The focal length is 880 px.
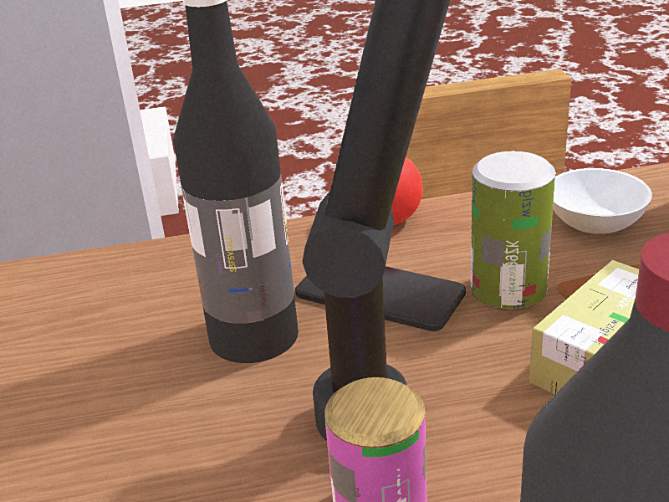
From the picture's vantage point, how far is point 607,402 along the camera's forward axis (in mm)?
261

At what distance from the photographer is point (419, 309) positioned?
0.749 metres

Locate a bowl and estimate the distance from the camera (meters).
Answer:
[600,199], 0.888 meters

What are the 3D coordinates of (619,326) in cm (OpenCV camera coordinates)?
(20.6, 5.5, 64.0)

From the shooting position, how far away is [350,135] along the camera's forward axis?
0.513 metres

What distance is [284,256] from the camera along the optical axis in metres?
0.691

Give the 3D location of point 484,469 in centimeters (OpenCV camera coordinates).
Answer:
(10.2, 14.9, 60.1)

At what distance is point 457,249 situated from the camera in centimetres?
84.2

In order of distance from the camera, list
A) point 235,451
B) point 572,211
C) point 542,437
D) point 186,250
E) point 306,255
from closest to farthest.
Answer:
point 542,437 < point 306,255 < point 235,451 < point 572,211 < point 186,250

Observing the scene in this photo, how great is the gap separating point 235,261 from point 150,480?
0.169m

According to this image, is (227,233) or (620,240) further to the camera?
(620,240)

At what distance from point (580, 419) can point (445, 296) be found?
49.5 centimetres

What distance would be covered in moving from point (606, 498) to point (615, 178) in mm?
671

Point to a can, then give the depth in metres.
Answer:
(511, 229), 0.707 metres

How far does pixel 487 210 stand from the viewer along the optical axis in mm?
709

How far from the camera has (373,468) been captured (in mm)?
453

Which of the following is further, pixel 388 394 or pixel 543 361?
pixel 543 361

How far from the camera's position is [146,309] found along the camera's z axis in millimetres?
792

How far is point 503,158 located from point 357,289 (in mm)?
237
